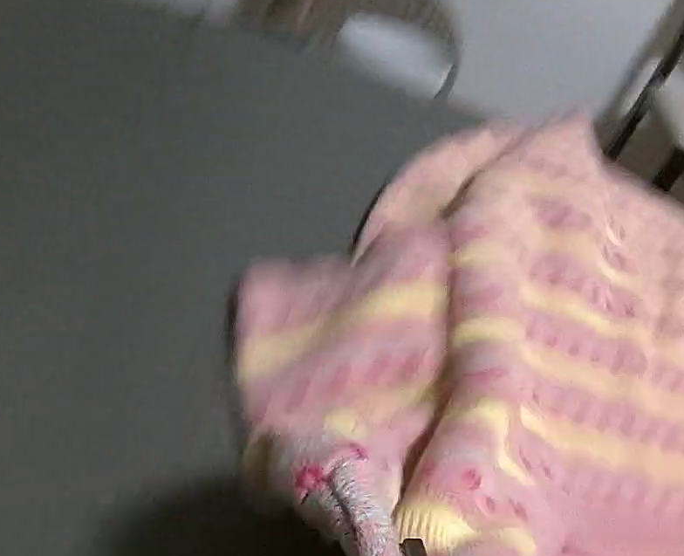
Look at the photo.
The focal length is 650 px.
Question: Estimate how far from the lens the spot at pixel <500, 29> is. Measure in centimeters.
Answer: 151.1cm

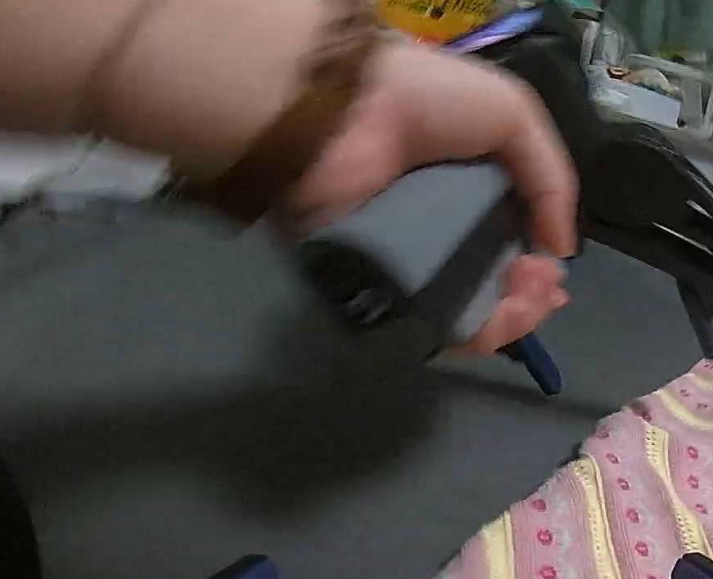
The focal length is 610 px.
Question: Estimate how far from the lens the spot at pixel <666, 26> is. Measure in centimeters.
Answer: 121.0cm

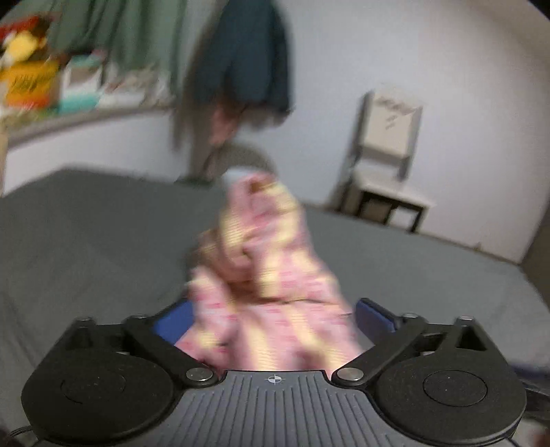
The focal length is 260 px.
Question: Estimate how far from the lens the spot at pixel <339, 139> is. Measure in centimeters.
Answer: 141.4cm

